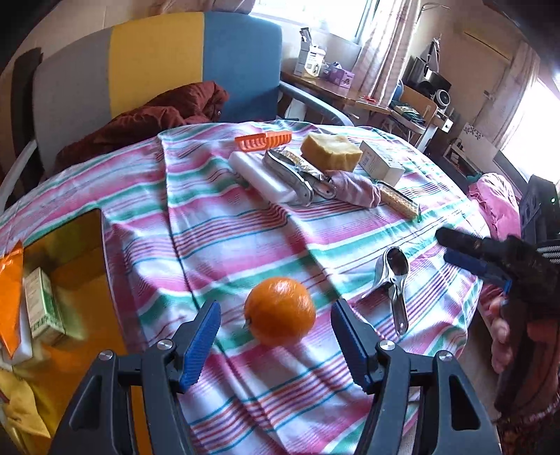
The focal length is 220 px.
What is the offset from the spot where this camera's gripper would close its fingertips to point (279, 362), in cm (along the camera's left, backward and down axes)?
(-0.3, -2.4, 5.9)

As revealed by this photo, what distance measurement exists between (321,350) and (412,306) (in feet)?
0.441

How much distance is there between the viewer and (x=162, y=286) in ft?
0.525

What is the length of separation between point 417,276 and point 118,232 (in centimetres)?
37.1

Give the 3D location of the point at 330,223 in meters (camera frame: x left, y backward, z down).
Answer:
(-0.071, -0.269, -0.027)

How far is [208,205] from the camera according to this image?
0.778 ft

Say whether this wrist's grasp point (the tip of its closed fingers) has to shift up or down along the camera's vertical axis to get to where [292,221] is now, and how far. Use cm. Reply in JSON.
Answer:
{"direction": "up", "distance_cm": 6.0}

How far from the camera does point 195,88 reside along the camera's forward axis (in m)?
0.503

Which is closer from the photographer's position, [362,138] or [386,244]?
[386,244]

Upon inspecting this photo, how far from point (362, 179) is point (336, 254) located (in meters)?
0.134

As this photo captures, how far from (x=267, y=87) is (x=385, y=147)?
609 millimetres

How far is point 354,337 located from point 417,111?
7.741ft

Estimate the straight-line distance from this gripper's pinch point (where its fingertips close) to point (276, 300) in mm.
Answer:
8

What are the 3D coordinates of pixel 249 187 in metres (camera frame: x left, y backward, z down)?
(0.033, -0.266, -0.073)

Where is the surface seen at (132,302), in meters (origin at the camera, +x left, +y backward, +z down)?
(0.123, -0.151, 0.050)

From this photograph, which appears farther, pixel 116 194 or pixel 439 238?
pixel 116 194

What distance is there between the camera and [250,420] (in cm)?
12.0

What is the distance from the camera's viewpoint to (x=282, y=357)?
157 mm

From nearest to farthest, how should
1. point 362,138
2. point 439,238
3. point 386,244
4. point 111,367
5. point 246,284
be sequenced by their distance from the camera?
point 111,367, point 439,238, point 246,284, point 386,244, point 362,138

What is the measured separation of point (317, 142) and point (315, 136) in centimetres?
2.0

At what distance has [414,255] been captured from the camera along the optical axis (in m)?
0.268

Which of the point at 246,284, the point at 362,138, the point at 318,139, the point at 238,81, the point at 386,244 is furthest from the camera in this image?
the point at 238,81

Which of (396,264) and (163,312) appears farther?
(396,264)

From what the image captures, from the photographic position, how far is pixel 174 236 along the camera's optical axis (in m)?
0.210

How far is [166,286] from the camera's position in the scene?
0.164m

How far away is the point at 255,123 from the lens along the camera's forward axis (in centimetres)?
39.6

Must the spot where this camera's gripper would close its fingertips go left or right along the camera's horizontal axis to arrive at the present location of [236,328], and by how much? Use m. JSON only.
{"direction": "left", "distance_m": 0.032}
